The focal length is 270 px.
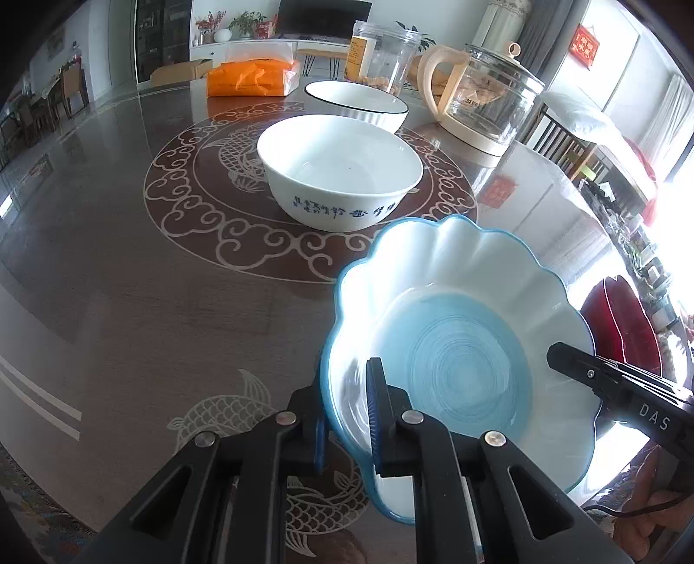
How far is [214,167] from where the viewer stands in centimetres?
20.7

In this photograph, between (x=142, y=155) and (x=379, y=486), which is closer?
(x=379, y=486)

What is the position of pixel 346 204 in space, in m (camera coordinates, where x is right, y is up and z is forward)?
(-0.002, 0.051, 0.140)

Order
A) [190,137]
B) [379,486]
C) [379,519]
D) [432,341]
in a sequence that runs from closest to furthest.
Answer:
1. [379,486]
2. [379,519]
3. [432,341]
4. [190,137]

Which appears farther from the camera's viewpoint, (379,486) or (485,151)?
(485,151)

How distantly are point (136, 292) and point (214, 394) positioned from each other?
0.295ft

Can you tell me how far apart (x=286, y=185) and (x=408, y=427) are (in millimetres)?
131

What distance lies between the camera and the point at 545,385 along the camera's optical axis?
5.57 inches

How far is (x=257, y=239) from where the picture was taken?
6.85 inches

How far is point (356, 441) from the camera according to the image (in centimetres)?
7.9

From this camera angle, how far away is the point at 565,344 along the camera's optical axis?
136 mm

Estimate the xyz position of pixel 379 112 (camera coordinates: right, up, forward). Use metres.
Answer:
(0.026, 0.171, 0.201)

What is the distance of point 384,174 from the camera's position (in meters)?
0.188

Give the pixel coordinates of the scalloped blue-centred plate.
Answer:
[459, 347]

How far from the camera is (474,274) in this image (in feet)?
0.547

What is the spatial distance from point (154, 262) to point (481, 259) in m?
0.223

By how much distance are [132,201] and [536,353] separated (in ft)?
1.169

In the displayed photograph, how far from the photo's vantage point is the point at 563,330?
142mm
